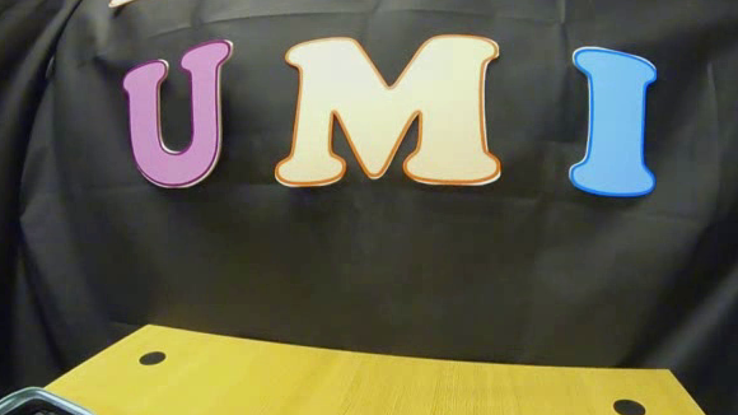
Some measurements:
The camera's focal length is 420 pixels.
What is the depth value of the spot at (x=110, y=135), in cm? Close to 74.6 cm.
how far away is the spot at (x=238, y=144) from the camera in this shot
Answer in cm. Around 69.7 cm.
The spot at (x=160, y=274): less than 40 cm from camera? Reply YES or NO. NO
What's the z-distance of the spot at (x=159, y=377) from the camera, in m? Depth: 0.585 m.
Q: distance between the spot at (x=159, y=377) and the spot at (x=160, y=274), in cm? Around 25.5 cm.
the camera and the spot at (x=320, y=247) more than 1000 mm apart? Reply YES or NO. NO
